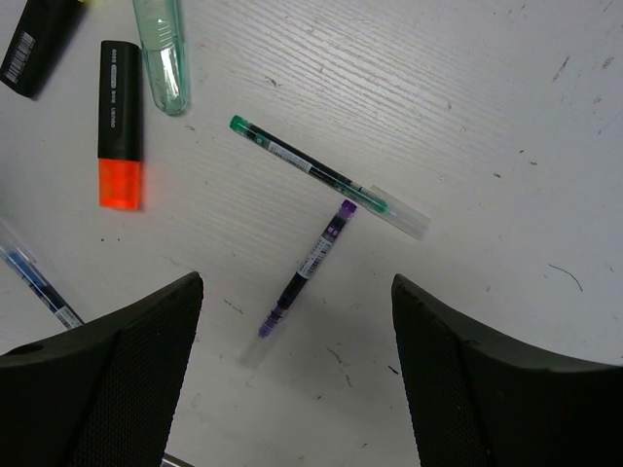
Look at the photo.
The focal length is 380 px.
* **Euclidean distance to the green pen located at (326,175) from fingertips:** 4.3 in
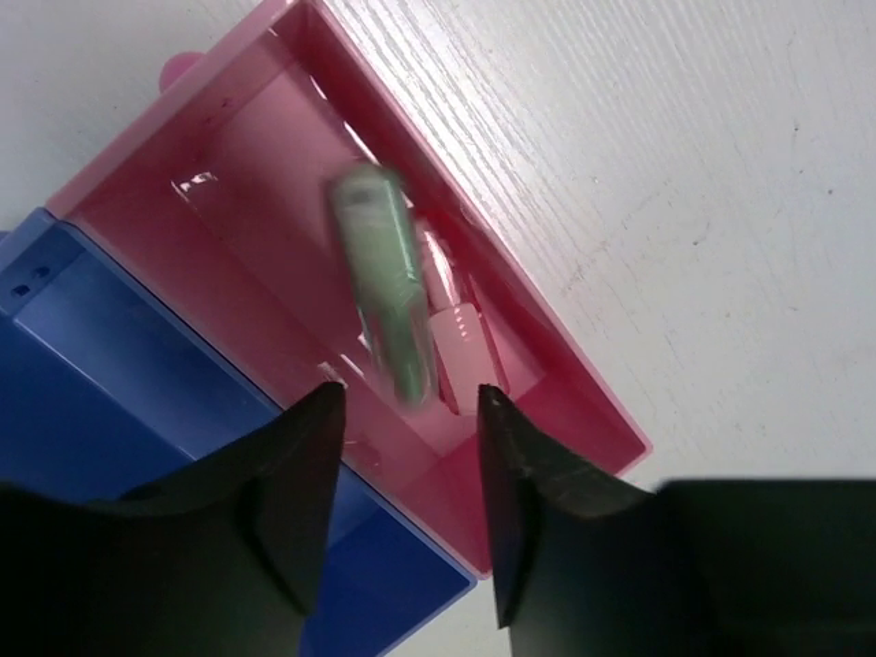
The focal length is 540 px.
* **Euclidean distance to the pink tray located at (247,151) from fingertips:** 4.1 in
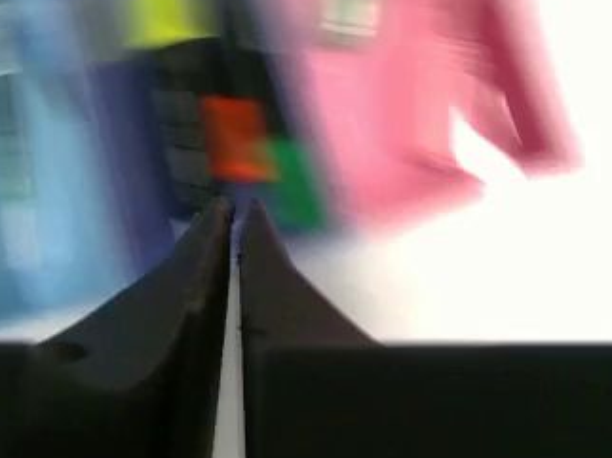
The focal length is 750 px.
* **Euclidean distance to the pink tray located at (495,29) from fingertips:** 7.1 in
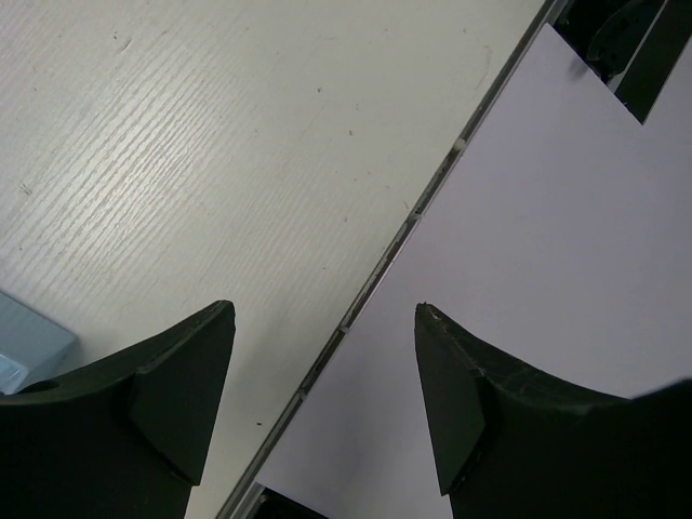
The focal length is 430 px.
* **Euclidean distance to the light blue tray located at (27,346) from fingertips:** 6.0 in
